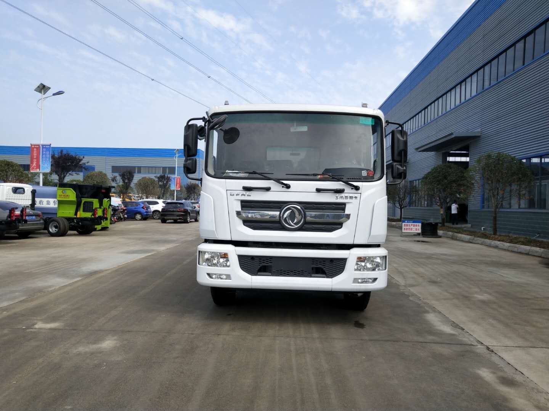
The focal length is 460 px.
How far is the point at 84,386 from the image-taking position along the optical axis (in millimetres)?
3611

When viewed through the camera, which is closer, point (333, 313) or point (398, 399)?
point (398, 399)

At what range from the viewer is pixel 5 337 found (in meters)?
4.87

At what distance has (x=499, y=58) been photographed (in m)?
23.6

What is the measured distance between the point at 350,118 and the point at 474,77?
79.8 ft

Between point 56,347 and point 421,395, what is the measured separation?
3.44 m

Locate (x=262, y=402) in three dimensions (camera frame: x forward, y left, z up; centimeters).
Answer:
(341, 9, -145)

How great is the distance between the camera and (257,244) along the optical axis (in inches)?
218

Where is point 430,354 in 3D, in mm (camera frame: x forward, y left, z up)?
(4656, -1562, -1497)

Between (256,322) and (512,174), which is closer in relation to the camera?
(256,322)

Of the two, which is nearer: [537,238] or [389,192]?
[537,238]

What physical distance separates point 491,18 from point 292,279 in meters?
24.7

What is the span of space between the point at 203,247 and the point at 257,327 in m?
1.16

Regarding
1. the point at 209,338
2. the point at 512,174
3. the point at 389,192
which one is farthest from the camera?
the point at 389,192

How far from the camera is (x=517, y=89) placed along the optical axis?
21.4 metres

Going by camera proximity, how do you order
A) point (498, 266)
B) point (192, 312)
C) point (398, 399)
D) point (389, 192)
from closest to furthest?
point (398, 399)
point (192, 312)
point (498, 266)
point (389, 192)

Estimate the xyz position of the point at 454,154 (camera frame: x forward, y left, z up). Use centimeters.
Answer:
(3231, -1251, 357)

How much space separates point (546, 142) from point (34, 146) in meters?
28.0

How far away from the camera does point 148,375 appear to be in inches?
153

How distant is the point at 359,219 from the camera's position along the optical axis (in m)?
5.45

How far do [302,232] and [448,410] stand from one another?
2537 millimetres

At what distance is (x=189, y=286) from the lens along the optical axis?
26.9 ft

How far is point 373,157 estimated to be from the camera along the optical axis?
5.77 m
